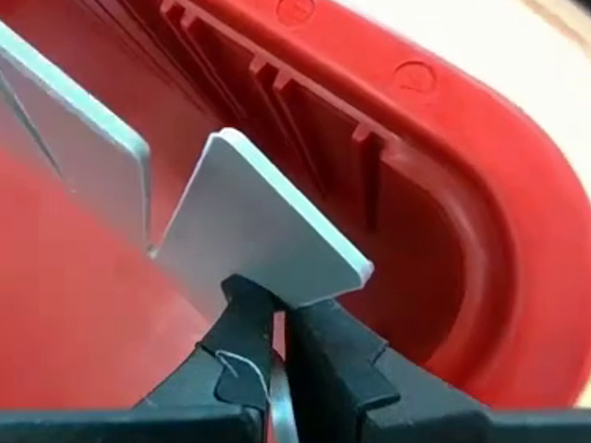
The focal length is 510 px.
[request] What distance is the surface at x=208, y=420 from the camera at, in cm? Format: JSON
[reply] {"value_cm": 3.4}
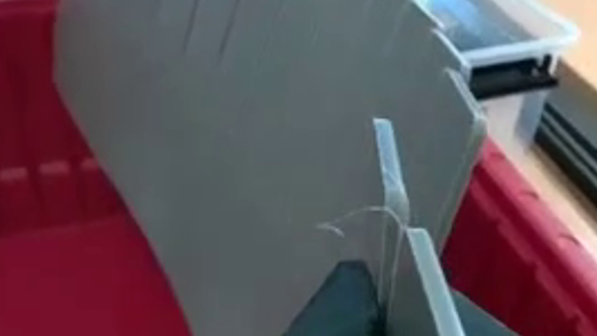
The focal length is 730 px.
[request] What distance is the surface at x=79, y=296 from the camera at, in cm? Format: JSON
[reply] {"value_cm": 53.1}
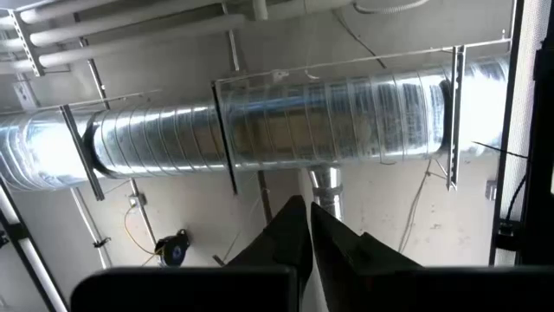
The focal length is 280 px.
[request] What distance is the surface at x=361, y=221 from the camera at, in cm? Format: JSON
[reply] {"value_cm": 250.6}
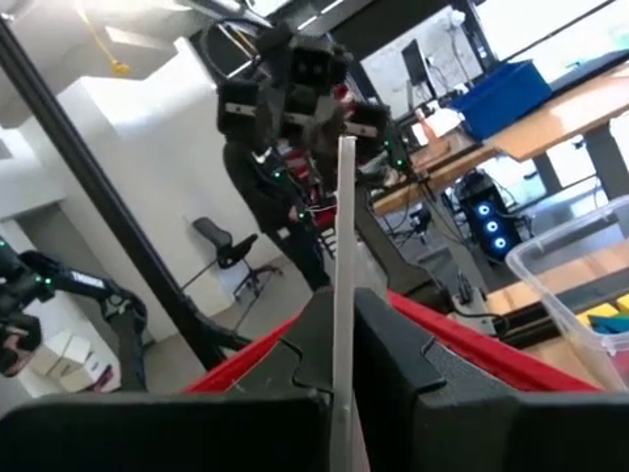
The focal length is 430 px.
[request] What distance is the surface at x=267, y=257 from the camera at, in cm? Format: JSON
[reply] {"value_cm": 521.2}
